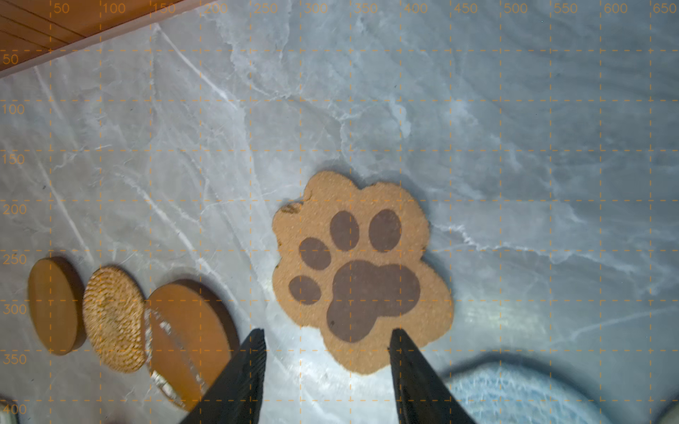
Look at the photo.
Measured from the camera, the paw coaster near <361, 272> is 15.4 cm away.
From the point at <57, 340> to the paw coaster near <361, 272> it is 38.6 cm.
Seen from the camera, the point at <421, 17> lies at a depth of 13.8 cm.
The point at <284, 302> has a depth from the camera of 17.5 cm.
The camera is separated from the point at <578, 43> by 11.5 cm.
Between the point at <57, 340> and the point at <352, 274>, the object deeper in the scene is the point at <57, 340>.
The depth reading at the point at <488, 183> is 13.2 cm.
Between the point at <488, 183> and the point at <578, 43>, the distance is 7.2 cm.
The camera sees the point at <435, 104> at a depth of 13.8 cm.
